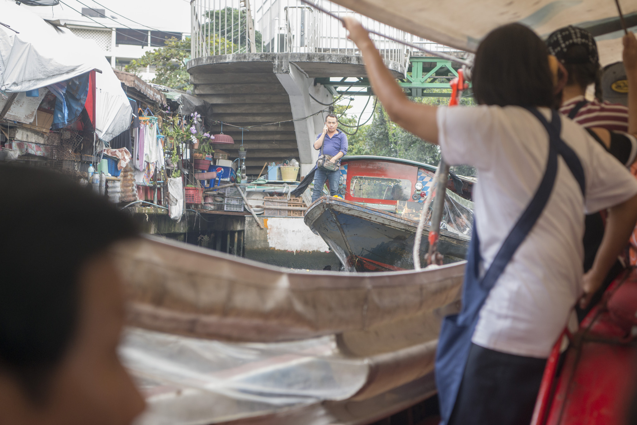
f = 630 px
From where the picture was taken, the person wearing patterned cap near [583, 76] is about 12.8 feet away.
